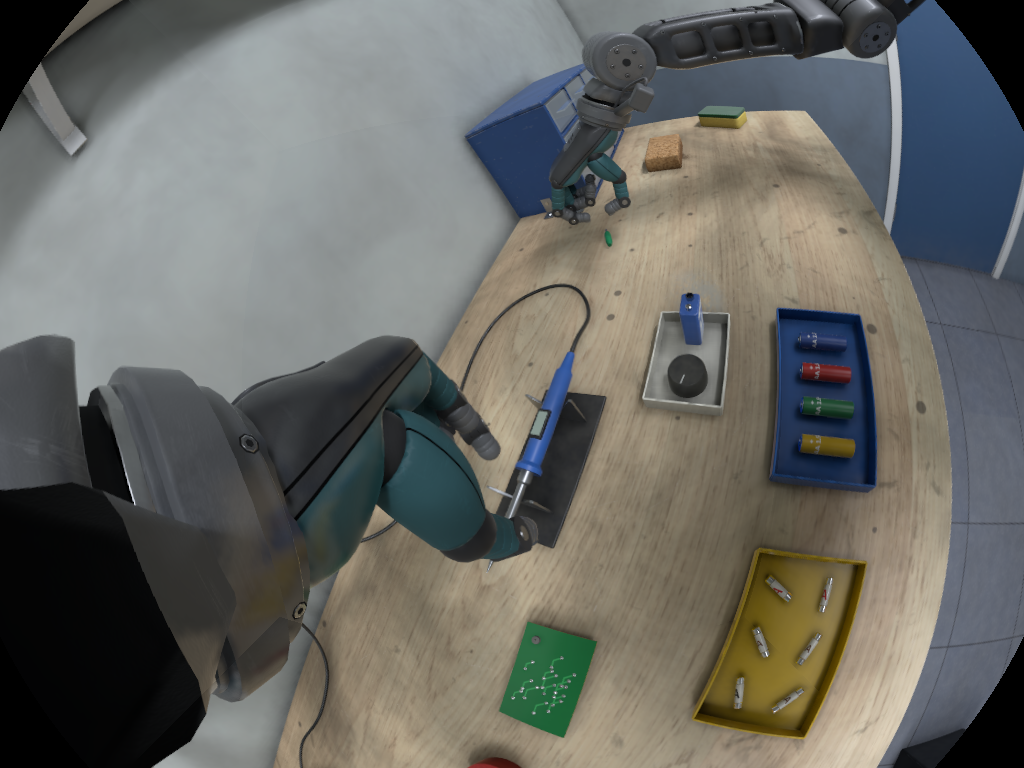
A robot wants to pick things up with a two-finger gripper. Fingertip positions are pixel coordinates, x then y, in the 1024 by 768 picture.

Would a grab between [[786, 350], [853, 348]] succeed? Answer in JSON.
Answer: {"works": true}

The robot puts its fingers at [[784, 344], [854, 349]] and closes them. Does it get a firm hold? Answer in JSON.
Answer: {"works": true}

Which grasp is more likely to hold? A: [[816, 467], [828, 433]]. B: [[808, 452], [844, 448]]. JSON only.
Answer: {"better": "A", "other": "too_narrow"}

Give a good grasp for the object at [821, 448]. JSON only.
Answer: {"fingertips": [[822, 470], [825, 429]]}

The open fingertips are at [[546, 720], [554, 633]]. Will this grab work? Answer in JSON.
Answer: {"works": false, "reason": "too_narrow"}

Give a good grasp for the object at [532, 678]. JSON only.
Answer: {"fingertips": [[508, 662], [598, 692]]}

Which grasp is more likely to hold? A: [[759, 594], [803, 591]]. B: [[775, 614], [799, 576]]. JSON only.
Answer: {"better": "B", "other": "slips"}

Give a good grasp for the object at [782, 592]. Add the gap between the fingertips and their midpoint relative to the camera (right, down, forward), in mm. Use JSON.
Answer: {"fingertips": [[764, 601], [790, 574]], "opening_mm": 26, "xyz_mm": [186, 143, 160]}

